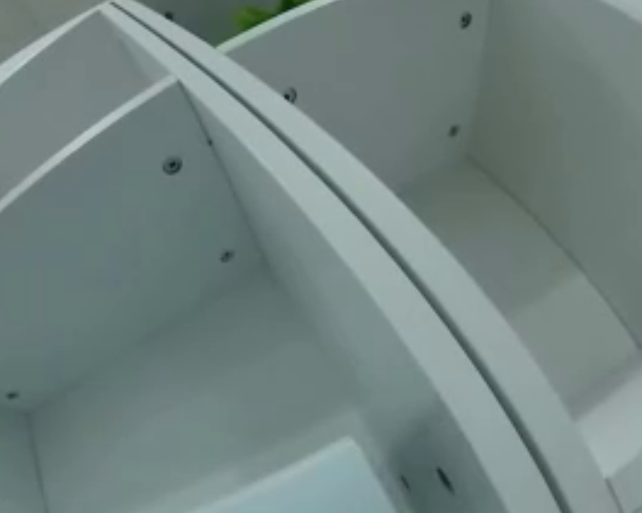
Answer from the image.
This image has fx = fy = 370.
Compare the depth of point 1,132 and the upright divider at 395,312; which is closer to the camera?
the upright divider at 395,312

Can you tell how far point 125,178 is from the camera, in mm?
Its depth is about 255 millimetres.

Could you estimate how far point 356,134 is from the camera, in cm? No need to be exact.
The camera is 36 centimetres from point 356,134.

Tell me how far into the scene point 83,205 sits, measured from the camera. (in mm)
246 millimetres or so.

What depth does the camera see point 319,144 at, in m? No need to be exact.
Looks like 0.18 metres.

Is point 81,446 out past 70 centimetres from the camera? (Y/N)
N.

